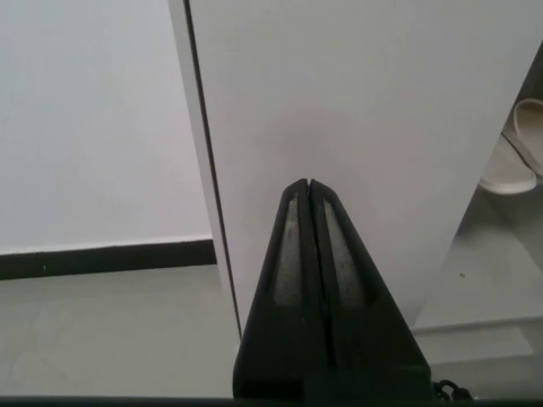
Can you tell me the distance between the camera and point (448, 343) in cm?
66.2

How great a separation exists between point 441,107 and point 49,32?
1.657 feet

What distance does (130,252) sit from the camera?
77.4 centimetres

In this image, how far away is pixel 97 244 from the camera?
2.505 ft

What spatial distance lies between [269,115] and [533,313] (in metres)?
0.552

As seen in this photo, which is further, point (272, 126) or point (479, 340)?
point (479, 340)

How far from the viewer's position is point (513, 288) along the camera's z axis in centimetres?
59.6

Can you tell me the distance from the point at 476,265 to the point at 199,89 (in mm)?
581

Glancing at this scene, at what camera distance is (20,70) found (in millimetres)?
532

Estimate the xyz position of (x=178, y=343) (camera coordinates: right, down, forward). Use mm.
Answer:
(-174, 261, 692)

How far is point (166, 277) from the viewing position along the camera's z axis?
31.32 inches

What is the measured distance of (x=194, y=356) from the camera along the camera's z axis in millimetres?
674

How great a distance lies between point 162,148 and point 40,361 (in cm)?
45.0

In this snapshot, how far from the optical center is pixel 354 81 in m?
0.266

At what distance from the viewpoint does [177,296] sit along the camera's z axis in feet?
2.498

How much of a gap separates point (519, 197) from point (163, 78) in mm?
643

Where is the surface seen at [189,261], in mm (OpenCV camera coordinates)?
(-176, 125, 801)

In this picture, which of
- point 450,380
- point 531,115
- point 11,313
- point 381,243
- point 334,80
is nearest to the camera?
point 334,80

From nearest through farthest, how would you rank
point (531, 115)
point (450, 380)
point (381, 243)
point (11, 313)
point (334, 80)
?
point (334, 80), point (381, 243), point (531, 115), point (450, 380), point (11, 313)

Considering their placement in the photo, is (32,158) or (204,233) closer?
(32,158)

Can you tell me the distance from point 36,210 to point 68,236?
79 mm

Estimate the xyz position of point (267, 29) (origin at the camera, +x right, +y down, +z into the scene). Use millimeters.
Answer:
(-3, -109, 234)
